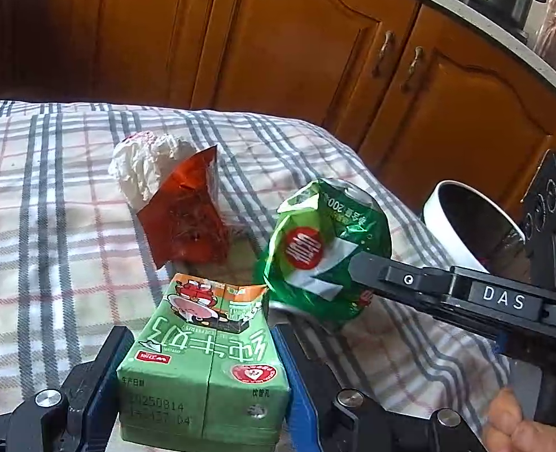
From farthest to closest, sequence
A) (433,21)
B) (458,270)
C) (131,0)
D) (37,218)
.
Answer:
(131,0)
(433,21)
(37,218)
(458,270)

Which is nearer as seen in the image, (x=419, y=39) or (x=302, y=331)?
(x=302, y=331)

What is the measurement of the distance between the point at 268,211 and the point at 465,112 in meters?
0.609

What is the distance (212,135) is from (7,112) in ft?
1.035

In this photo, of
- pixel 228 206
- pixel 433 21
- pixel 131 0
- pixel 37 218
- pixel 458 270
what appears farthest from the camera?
pixel 131 0

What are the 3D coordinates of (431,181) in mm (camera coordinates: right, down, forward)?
(364, -105, 758)

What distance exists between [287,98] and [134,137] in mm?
632

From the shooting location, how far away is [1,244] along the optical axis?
0.162 m

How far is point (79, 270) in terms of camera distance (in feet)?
0.573

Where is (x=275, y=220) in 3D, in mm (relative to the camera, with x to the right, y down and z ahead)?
(-2, -4, 273)

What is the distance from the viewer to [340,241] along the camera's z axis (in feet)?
0.651

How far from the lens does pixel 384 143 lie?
759 mm

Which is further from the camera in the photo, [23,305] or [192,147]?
[192,147]

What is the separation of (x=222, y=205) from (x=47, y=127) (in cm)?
17.9

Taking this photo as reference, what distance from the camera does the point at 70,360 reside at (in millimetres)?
134

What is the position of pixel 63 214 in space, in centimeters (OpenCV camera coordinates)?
(-14.0, -0.9, 19.8)

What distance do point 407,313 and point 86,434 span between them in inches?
9.31

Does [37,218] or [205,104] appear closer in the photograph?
[37,218]

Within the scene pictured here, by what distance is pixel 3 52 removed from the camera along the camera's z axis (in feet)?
3.009

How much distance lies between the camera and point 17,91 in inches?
42.40

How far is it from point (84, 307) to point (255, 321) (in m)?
0.100

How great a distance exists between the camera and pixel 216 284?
0.147 metres

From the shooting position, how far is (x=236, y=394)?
0.272 feet
